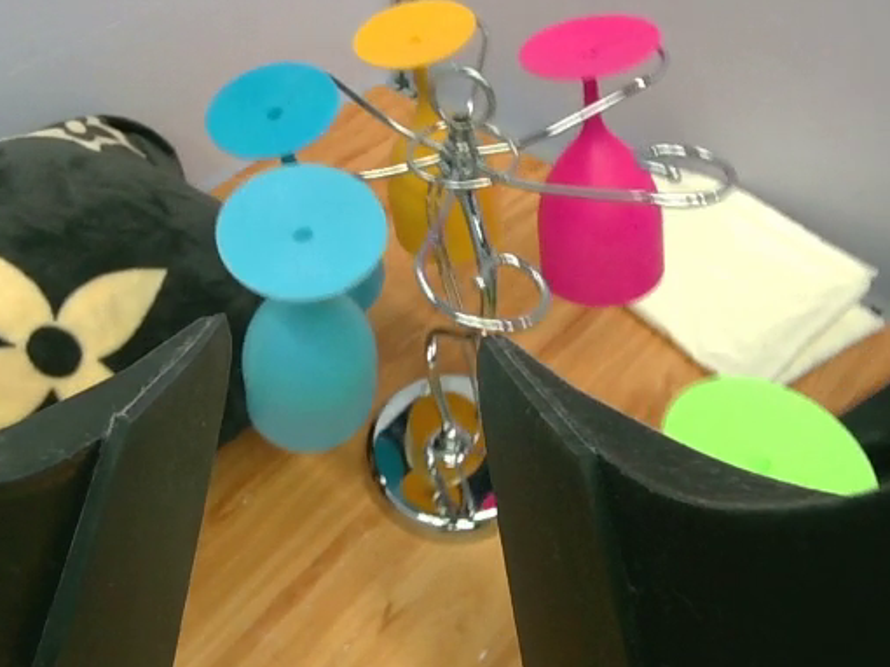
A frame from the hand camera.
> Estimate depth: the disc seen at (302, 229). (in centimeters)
30.5
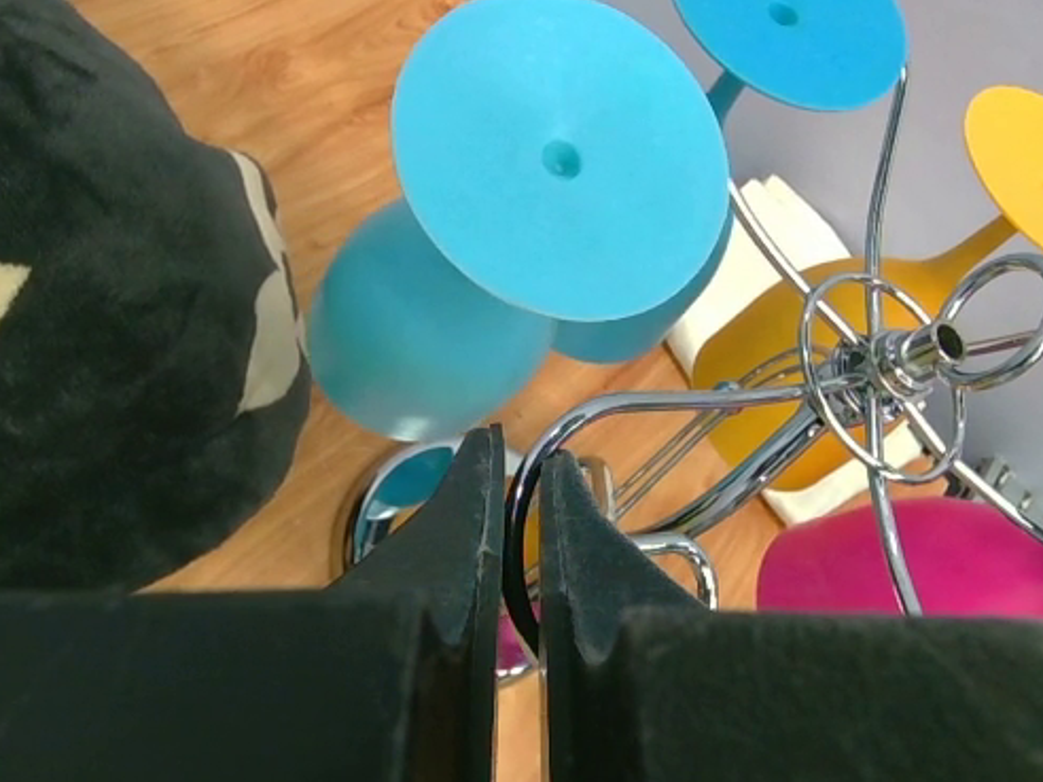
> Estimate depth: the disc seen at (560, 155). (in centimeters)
17.5
